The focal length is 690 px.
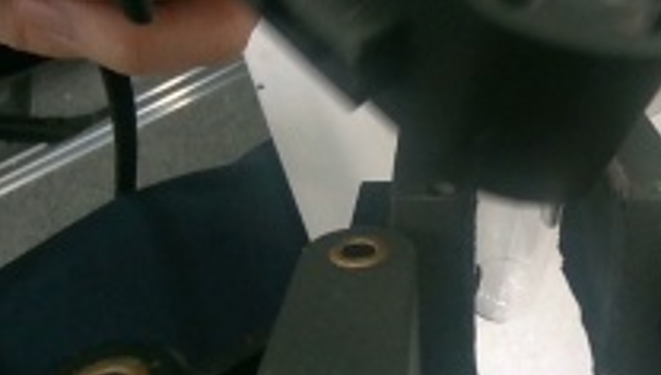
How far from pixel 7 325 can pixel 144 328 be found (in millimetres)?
63

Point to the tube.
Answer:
[510, 262]

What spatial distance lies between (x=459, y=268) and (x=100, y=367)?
0.037 meters

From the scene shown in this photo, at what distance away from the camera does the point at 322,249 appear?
0.077m

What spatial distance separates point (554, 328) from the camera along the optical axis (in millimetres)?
226

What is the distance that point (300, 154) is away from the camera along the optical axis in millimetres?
312

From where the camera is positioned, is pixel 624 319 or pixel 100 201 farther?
pixel 100 201

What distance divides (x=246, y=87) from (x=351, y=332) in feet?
4.260

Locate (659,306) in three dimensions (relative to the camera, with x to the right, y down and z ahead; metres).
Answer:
(0.038, 0.014, 0.076)

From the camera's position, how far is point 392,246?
75 millimetres

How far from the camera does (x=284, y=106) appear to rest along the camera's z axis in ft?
1.085

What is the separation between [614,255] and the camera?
2.94 inches

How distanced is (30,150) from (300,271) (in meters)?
1.492

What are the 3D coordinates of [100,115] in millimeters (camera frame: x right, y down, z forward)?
(-427, -139, 1417)

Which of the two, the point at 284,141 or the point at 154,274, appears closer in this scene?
the point at 284,141

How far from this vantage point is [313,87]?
33.1cm

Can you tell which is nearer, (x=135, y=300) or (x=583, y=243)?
(x=583, y=243)

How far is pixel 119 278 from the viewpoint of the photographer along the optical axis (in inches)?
14.31
